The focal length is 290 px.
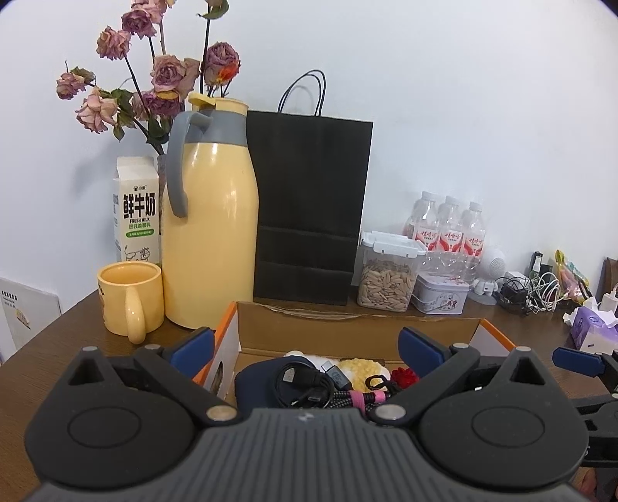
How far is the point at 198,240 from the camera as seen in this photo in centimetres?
33.9

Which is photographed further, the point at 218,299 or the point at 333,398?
the point at 218,299

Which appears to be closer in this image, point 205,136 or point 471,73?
point 205,136

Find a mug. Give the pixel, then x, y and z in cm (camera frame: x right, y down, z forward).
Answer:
(129, 297), at (-20.8, 4.7, 29.0)

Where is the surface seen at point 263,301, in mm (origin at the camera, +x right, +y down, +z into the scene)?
(-78, 76, 502)

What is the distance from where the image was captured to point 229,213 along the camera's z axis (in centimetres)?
35.0

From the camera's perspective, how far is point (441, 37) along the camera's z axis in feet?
1.565

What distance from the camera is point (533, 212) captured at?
0.599 metres

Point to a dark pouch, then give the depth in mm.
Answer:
[255,386], 212 mm

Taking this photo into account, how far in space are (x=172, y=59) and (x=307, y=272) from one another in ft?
1.359

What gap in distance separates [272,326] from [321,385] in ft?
0.481

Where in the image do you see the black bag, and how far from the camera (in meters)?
(309, 209), 0.482 meters

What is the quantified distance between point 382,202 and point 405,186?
0.064 m

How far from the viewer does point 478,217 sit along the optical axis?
57.0 centimetres

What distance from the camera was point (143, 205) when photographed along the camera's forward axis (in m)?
0.412

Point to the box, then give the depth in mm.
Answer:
(348, 328), 332 mm

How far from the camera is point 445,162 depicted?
22.33 inches

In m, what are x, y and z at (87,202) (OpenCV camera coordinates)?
(-0.555, -0.140, 0.563)

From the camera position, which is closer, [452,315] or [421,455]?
[421,455]

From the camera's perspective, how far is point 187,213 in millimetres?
325

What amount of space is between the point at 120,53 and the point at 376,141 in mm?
533

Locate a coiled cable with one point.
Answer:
[303, 386]
